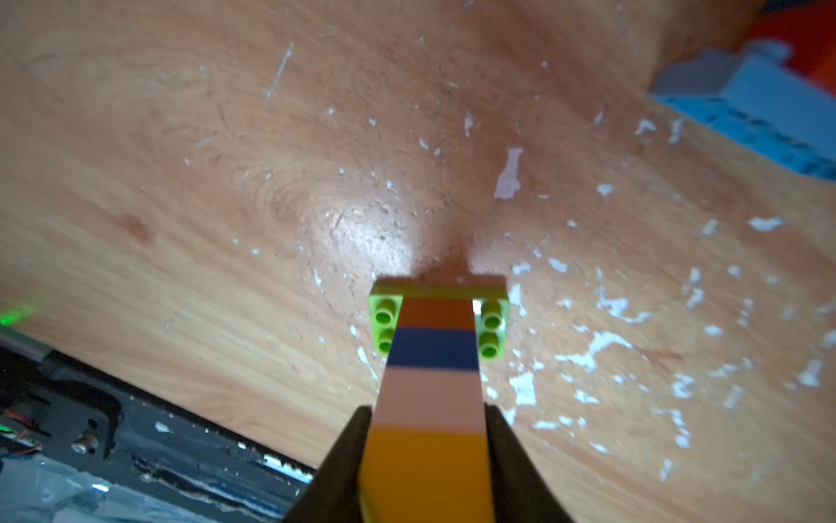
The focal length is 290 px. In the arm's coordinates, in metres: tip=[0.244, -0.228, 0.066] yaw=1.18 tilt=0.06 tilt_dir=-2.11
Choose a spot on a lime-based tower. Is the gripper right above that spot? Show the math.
Lime-based tower: at (432, 349)
Spot straight below the gripper: (428, 309)
Error right in the picture: about 0.002 m
Error up in the picture: about 0.013 m (measured parallel to the ground, though from here the point appears below the landing spot)
Picture right, in the arm's axes = (cos(yaw), sin(yaw)) = (cos(1.18), sin(1.18)) = (0.381, 0.925)
Picture up, in the arm's axes = (-sin(yaw), cos(yaw)) = (-0.925, 0.381)
Move = error right * picture right + error up * picture up = 0.002 * (0.381, 0.925) + 0.013 * (-0.925, 0.381) = (-0.011, 0.007) m
Goal = tip + move = (0.244, -0.228) + (-0.011, 0.007) = (0.233, -0.221) m
Length of the move = sqrt((-0.011)^2 + 0.007^2) = 0.013 m
Lined up (within 0.02 m)? 0.013 < 0.02, so yes
